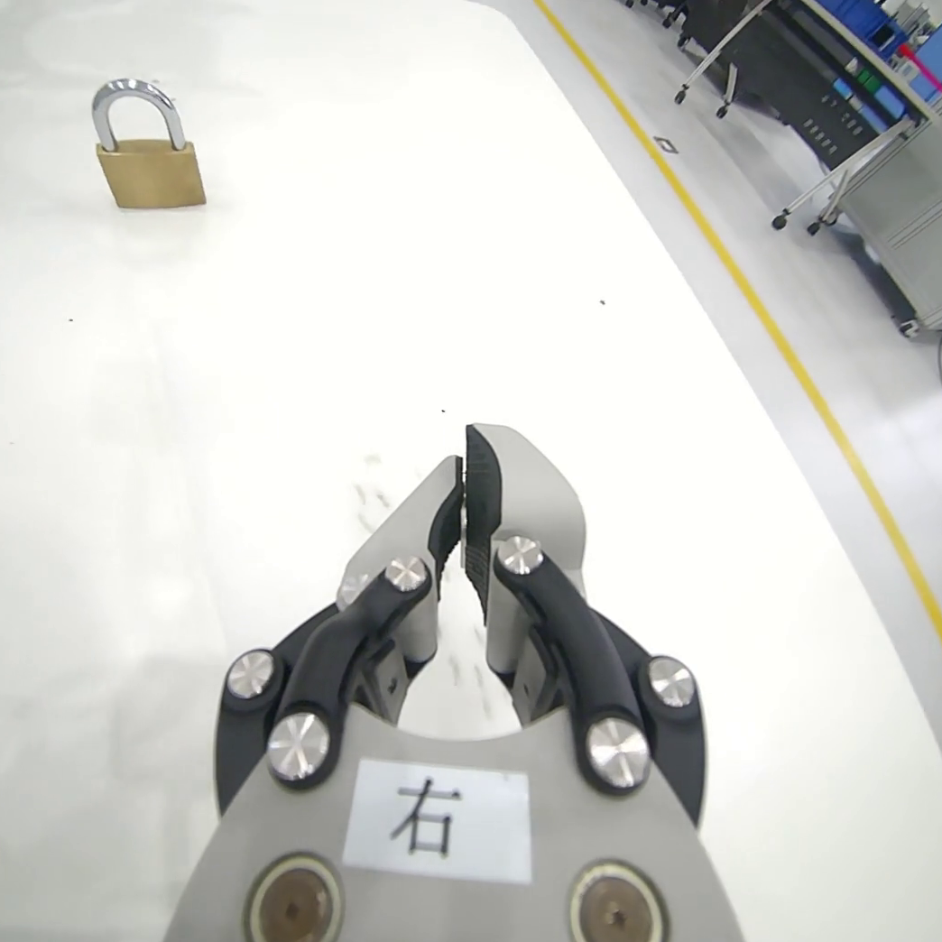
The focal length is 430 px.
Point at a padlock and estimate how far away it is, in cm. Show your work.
Location: (151, 161)
Opposite edges: (129, 79), (158, 209)
Size in the image = √((158 - 129)² + (209 - 79)²) = 133 px
True size ≈ 6.1 cm
Depth = focal length × true size / size in the image = 430 × 6.1 / 133 = 19.7 cm
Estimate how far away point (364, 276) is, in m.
0.243
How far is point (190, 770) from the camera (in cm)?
14.0
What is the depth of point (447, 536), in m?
0.107
